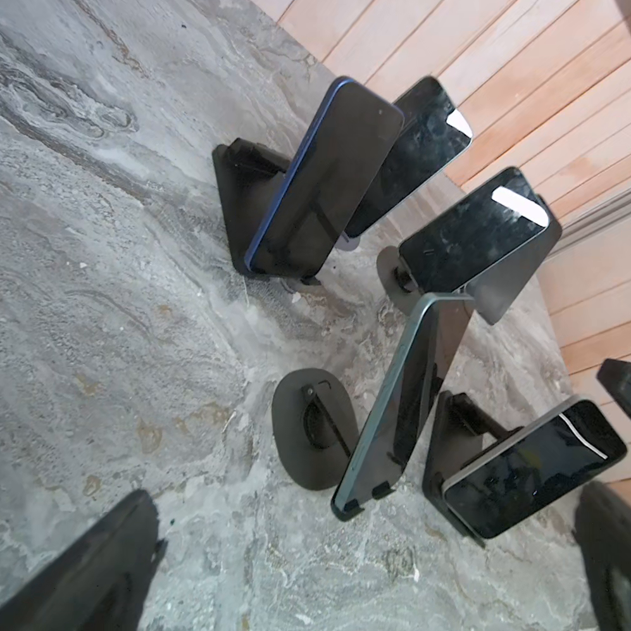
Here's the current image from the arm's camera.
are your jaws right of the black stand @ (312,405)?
Yes.

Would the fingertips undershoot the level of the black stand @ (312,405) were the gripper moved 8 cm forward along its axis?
Yes.

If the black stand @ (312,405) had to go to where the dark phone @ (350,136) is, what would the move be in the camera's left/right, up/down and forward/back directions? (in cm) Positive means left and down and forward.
(-3.0, -18.2, -3.1)

